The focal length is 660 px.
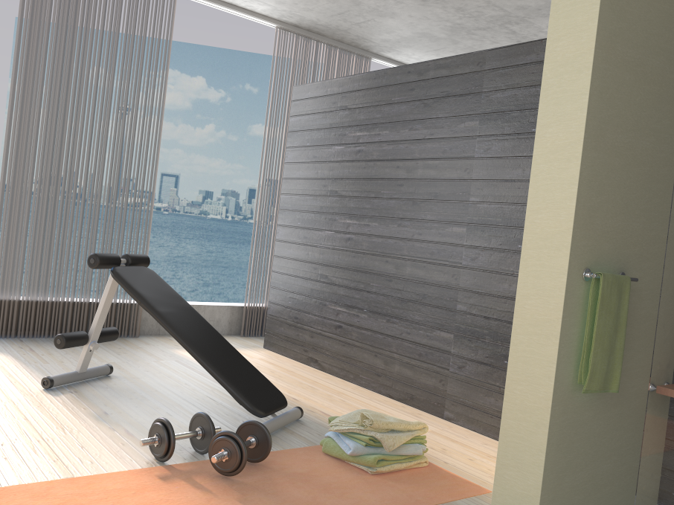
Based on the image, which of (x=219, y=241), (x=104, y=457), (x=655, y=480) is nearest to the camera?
(x=655, y=480)

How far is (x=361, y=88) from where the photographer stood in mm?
4631

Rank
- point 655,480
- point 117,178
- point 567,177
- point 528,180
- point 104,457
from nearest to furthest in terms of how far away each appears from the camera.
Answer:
point 655,480 < point 567,177 < point 104,457 < point 528,180 < point 117,178

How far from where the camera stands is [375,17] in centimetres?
530

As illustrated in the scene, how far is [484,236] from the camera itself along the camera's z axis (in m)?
3.69

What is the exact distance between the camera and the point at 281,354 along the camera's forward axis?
517cm

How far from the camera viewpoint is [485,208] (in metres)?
3.70

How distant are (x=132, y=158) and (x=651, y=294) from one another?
3.82m

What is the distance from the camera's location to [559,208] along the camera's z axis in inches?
91.6

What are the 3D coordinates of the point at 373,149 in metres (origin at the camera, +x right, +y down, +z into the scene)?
(0.25, -0.70, 4.49)

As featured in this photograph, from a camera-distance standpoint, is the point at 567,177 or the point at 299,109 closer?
the point at 567,177

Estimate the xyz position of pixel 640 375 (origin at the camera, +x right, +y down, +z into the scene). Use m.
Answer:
(1.22, 0.49, 2.66)

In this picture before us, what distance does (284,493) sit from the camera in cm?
249

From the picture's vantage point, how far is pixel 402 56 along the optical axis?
6327 millimetres

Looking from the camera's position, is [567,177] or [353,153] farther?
[353,153]

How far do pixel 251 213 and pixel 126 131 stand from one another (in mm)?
29419

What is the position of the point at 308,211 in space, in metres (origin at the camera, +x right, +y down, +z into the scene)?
(-0.22, -0.31, 5.04)

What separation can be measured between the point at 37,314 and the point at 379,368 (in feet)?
8.13

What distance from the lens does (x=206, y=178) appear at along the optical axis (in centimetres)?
3385

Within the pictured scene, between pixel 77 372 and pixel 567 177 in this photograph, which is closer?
pixel 567 177

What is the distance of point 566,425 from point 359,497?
816 millimetres

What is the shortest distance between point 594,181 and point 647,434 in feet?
2.83

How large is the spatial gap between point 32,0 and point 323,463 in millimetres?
3724
